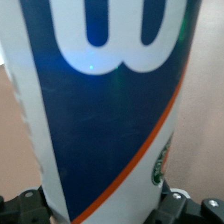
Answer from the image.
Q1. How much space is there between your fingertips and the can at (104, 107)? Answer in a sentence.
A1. The can at (104, 107) is located 0.126 metres from the end effector's fingertips.

